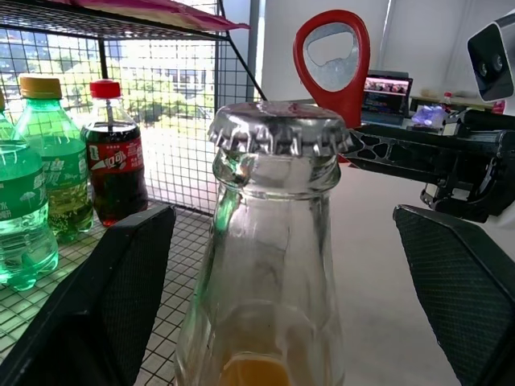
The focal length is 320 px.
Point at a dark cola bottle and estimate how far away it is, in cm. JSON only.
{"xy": [111, 134], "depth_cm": 31.5}
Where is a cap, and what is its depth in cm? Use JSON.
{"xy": [294, 138], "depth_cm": 7.4}
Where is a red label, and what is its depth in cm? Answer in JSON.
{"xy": [118, 157], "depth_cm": 32.2}
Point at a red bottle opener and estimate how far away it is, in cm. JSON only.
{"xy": [331, 92], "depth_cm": 16.3}
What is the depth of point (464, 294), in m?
0.07
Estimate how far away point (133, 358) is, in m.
0.07
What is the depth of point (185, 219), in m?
0.36
